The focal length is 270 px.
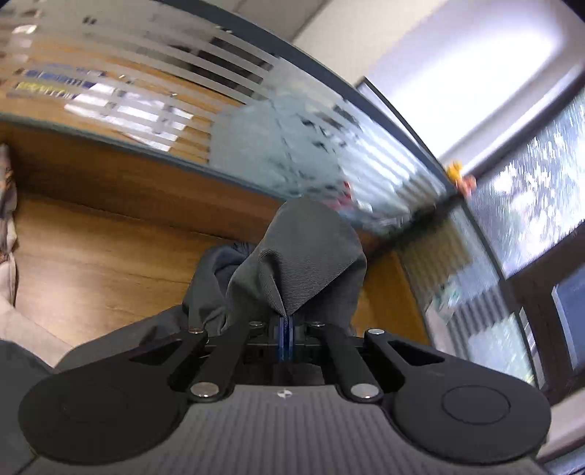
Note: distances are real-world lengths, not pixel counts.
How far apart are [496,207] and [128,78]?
5.581ft

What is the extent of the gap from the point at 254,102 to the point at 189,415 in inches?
13.59

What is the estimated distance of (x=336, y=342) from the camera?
84mm

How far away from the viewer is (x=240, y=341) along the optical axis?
84mm

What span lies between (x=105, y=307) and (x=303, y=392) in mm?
372

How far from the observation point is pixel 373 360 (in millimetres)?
78

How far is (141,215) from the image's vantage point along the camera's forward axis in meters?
0.420

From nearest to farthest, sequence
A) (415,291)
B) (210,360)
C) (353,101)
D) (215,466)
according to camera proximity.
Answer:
(215,466) < (210,360) < (353,101) < (415,291)

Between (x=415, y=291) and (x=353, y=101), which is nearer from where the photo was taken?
(x=353, y=101)

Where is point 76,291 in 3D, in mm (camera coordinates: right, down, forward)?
(-303, 67, 295)

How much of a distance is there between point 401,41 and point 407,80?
0.741 ft

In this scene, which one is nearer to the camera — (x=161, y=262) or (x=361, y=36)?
(x=161, y=262)

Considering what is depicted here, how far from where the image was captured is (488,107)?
46.74 inches

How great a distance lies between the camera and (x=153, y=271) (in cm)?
39.4

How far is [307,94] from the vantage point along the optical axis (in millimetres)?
315

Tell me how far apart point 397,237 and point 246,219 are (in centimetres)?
39.4

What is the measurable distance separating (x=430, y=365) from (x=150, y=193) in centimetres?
43.2

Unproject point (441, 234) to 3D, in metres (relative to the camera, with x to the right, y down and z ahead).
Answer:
(0.363, -0.023, 0.584)

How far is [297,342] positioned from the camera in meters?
0.097

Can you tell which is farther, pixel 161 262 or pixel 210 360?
pixel 161 262

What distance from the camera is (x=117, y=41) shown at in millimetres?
195

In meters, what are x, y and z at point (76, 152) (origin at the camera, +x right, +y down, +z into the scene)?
(-0.308, -0.133, 0.285)

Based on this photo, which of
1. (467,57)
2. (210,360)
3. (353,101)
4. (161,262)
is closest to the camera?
(210,360)
